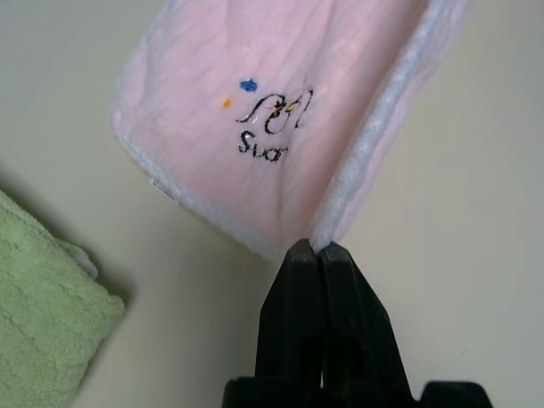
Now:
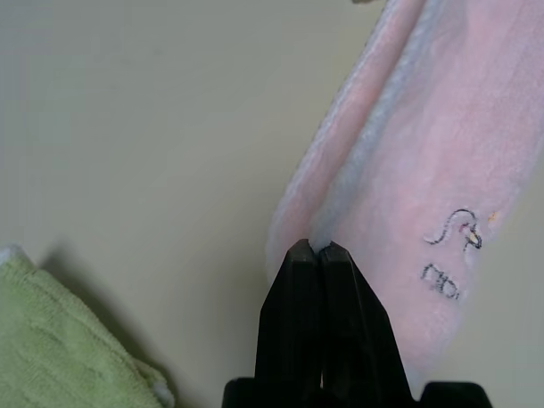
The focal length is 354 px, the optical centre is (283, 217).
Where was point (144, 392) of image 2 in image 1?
[64, 257]
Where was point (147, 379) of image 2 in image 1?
[68, 252]
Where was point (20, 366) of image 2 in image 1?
out of view
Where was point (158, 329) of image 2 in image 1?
[78, 214]
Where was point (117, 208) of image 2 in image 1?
[22, 99]
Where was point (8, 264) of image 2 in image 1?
out of view
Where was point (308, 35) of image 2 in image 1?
out of view
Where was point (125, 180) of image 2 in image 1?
[28, 70]
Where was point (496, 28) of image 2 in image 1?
out of view
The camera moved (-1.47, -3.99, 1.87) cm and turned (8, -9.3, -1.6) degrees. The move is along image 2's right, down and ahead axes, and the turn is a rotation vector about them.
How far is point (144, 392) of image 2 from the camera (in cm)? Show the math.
Same point in image 1: (64, 257)
Lens distortion: small
Corrected for the turn = (64, 257) rotated by (-8, 9.3, 1.6) degrees = (131, 298)
Disparity in y = 298 - 392 = -94 px
Pixels from centre = 298 - 217 = 81 px
Depth = (focal length * move down - pixels from centre * move ahead) / disparity = (354 * (-3.99) - 81 * 1.87) / (-94) = (-1412.46 - 151.47) / (-94) = -1563.93 / (-94) = 16.6 cm
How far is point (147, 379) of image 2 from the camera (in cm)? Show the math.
Same point in image 1: (68, 252)
Lens distortion: small
Corrected for the turn = (68, 252) rotated by (-8, 9.3, 1.6) degrees = (135, 293)
Disparity in y = 293 - 379 = -86 px
Pixels from centre = 293 - 217 = 76 px
Depth = (focal length * move down - pixels from centre * move ahead) / disparity = (354 * (-3.99) - 76 * 1.87) / (-86) = (-1412.46 - 142.12) / (-86) = -1554.58 / (-86) = 18.1 cm
